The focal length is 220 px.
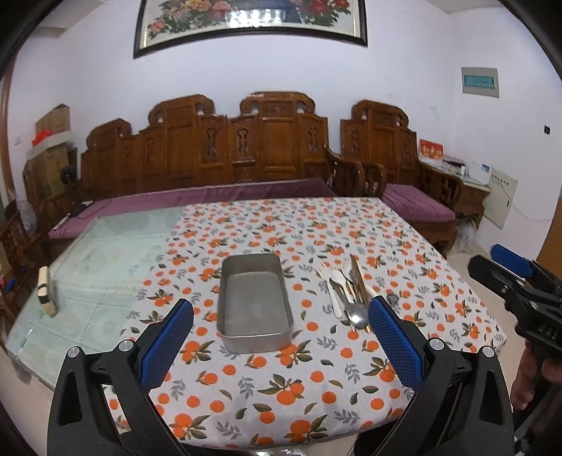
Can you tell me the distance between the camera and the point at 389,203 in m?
1.073

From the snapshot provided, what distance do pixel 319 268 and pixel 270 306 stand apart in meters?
0.163

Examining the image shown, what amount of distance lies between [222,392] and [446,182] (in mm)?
1662

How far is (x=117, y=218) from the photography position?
0.760 metres

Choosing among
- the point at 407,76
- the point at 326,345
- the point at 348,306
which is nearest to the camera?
the point at 326,345

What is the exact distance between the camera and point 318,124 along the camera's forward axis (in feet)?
4.470

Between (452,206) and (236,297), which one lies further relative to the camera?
(452,206)

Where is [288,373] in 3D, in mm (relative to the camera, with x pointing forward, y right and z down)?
(290, 13, 211)

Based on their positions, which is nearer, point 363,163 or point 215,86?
point 363,163

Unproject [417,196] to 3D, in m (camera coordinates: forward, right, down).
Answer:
(1.244, 0.938, -0.289)

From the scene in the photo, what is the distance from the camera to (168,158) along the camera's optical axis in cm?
133.2

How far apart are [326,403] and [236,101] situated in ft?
5.342

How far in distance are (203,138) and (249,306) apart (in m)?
1.326

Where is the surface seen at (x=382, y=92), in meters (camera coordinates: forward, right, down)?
(1.272, 0.804, -1.157)

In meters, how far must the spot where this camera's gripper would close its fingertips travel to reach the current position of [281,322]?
0.274

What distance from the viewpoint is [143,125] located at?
124.4 centimetres

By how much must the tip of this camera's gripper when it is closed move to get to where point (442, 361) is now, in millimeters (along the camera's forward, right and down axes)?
(-78, 59, 10)

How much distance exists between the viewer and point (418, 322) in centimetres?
35.4

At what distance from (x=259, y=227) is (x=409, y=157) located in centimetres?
151.2

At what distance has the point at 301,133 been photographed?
4.519ft

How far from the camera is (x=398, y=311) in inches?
15.12

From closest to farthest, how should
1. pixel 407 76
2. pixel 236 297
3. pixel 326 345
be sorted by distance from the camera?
pixel 326 345 < pixel 236 297 < pixel 407 76

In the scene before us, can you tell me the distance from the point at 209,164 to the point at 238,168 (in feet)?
0.686

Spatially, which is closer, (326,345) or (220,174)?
(326,345)

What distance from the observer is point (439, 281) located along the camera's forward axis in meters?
0.446

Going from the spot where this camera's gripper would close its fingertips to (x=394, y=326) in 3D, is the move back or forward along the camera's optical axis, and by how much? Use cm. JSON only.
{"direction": "back", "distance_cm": 4.8}

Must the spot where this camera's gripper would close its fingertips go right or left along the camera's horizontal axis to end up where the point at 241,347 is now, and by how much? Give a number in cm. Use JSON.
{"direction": "left", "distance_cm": 6.1}
